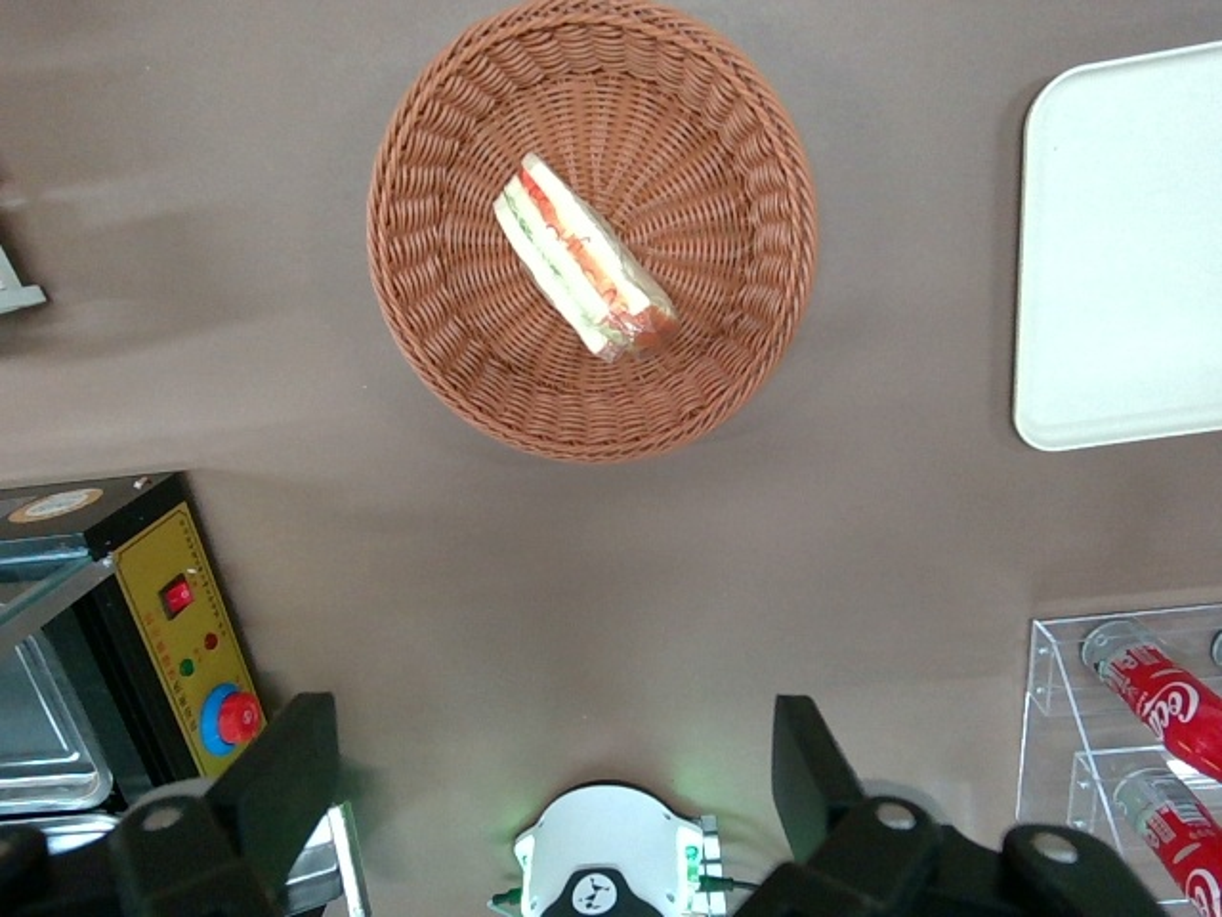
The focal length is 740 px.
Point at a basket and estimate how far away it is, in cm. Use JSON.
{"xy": [594, 409], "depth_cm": 55.3}
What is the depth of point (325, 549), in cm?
63.3
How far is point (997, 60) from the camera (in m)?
0.48
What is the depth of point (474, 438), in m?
0.59
